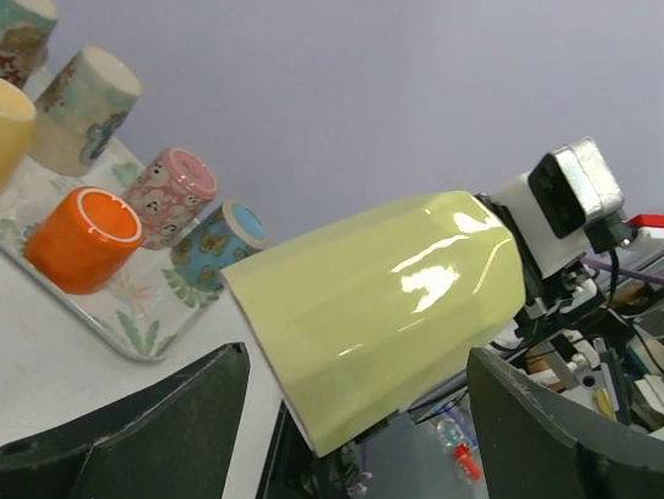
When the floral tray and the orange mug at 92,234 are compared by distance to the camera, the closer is the orange mug.
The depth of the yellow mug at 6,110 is 44.9cm.
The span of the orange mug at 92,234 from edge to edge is 10.8cm.
